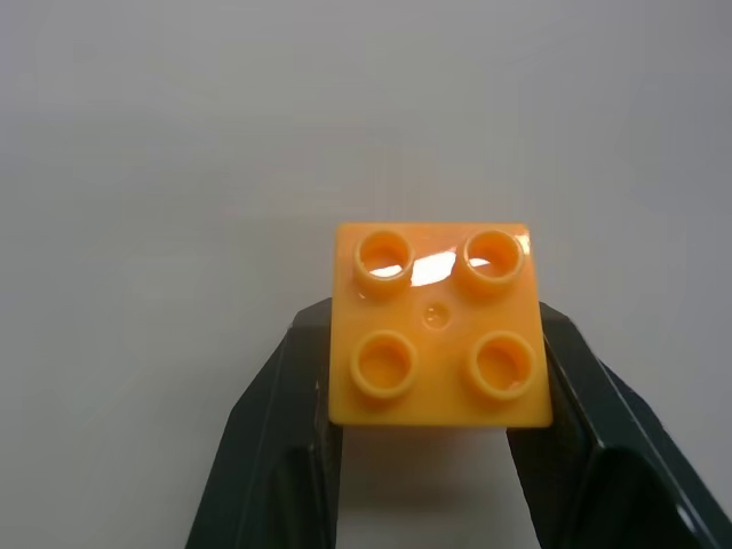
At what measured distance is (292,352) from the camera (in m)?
0.074

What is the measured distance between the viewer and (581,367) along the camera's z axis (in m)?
0.069

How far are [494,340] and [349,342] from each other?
22 millimetres

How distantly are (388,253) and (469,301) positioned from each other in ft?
0.052

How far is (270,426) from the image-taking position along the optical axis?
2.41 inches

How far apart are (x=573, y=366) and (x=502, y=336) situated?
12 mm

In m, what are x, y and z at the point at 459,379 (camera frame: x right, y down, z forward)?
(0.014, 0.016, 0.069)

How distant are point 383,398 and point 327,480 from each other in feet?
0.046

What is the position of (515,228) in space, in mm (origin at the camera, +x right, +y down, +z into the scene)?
(25, -8, 76)

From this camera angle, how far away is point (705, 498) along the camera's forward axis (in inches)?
2.17

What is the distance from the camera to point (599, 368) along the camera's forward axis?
0.223 feet

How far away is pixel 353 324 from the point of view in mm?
73

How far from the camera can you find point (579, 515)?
0.064 metres

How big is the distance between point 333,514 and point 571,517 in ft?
0.115

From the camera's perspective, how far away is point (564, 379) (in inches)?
2.65

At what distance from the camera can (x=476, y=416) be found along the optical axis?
0.068 metres

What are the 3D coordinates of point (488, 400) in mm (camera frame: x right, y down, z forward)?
(18, 19, 67)
